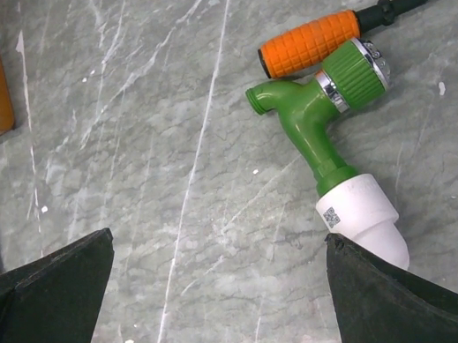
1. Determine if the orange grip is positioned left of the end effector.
Nope
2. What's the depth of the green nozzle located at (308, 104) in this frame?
~0.237 m
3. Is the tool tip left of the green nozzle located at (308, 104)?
Yep
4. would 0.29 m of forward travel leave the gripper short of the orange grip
Nope
